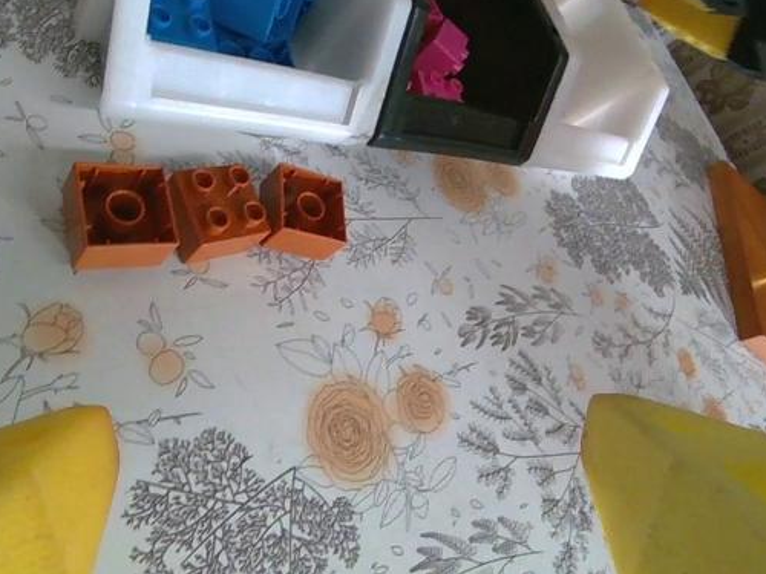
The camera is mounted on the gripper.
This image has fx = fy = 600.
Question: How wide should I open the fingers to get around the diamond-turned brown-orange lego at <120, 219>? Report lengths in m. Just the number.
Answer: 0.04

